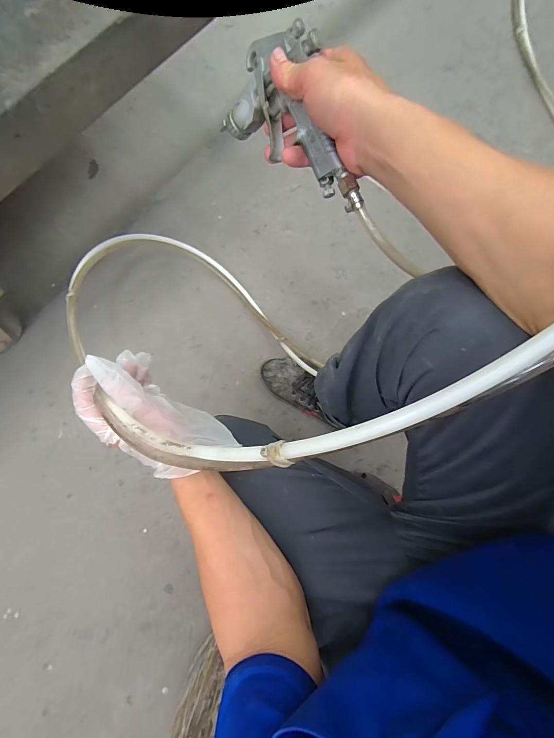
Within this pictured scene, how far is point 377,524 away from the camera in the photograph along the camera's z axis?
409mm

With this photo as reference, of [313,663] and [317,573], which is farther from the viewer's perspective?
[317,573]

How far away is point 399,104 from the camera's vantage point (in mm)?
246

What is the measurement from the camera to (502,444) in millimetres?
272

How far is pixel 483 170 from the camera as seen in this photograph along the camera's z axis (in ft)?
0.74

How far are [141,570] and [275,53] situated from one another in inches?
33.49

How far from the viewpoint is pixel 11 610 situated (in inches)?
27.69

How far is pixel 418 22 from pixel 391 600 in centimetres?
120.7

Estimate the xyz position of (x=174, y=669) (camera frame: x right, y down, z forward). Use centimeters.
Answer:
(-20.8, 61.4, 68.4)

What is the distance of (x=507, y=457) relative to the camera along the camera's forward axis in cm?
27.6

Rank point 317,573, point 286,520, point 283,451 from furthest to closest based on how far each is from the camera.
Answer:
1. point 286,520
2. point 317,573
3. point 283,451

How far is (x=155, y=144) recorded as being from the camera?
76.8 cm

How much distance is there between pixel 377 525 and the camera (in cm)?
40.8

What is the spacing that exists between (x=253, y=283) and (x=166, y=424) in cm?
45.4

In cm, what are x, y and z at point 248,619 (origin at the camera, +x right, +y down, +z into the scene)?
(-2.8, 25.5, 34.0)

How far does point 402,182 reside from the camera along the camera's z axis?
261mm

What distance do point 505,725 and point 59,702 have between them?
0.91m

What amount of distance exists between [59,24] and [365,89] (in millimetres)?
380

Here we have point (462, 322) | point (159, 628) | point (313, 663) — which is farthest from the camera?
point (159, 628)

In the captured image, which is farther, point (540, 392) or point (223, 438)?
point (223, 438)

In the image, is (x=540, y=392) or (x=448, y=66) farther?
(x=448, y=66)

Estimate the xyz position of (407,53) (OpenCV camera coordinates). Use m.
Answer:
(0.323, -0.784, 0.833)

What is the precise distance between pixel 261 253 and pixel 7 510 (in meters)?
0.79
